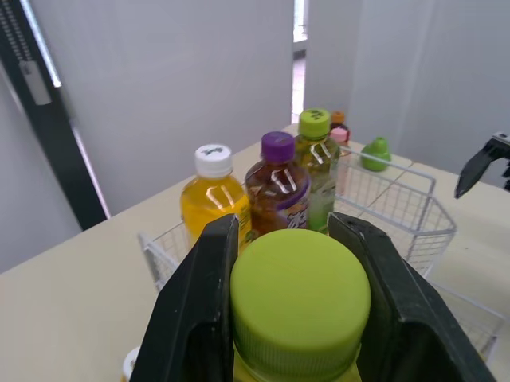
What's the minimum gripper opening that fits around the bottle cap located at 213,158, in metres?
~0.028 metres
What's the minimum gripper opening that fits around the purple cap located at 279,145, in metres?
~0.028 metres
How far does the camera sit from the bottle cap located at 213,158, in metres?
~0.245 metres
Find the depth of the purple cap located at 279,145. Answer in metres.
~0.268 metres
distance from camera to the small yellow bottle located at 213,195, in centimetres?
~25.6 centimetres
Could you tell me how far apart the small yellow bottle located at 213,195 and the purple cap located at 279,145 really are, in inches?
~2.8 inches
